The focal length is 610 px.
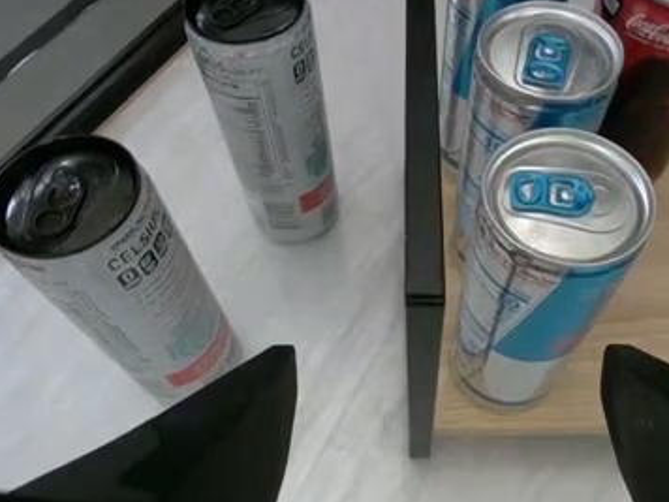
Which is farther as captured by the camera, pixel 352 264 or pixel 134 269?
pixel 352 264

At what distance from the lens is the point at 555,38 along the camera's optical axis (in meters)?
0.210

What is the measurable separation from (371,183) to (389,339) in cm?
11.3

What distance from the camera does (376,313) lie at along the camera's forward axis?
0.358m

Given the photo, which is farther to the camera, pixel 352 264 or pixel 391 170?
pixel 391 170

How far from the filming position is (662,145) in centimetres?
28.1

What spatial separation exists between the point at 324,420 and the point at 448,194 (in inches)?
5.56

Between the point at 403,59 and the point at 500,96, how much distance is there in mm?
279

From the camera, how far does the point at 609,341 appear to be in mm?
285

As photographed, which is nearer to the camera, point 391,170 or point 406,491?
point 406,491

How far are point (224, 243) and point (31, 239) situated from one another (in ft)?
0.603

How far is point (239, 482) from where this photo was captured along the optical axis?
7.8cm

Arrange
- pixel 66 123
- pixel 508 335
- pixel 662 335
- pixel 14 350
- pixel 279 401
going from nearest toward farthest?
pixel 279 401
pixel 508 335
pixel 662 335
pixel 14 350
pixel 66 123

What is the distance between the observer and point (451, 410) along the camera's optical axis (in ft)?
0.905

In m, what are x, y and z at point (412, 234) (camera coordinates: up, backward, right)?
(0.005, -0.173, 0.023)

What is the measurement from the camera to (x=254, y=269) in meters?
0.381

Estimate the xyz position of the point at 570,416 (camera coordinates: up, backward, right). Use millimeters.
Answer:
(-76, -268, 108)

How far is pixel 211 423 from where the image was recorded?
75 millimetres

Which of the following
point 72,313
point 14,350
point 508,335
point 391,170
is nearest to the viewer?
point 508,335

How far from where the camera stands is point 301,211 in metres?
0.361

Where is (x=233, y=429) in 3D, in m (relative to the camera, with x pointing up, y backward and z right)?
(-0.022, -0.076, -0.012)

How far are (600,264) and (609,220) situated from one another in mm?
14

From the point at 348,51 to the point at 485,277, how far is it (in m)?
0.330
